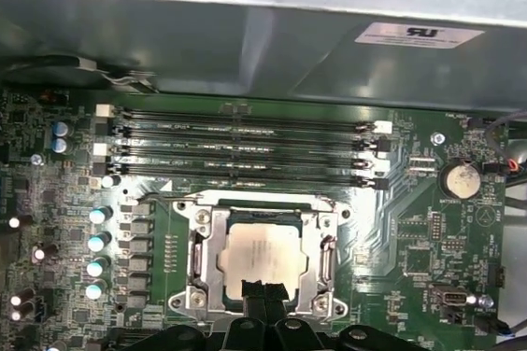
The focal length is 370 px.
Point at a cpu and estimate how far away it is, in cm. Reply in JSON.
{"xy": [256, 251], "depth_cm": 20.7}
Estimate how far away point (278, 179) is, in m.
0.21
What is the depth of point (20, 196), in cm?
21.1
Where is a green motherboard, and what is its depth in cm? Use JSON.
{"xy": [64, 238], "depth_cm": 21.2}
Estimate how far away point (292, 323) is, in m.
0.12
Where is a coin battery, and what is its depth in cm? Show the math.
Pixel: (458, 178)
Opposite edges: (440, 181), (481, 181)
Size in pixels = 481 - 440 = 41 px
True size ≈ 2.4 cm
Distance = focal length × true size / size in pixels = 370 × 2.4 / 41 = 21.7 cm
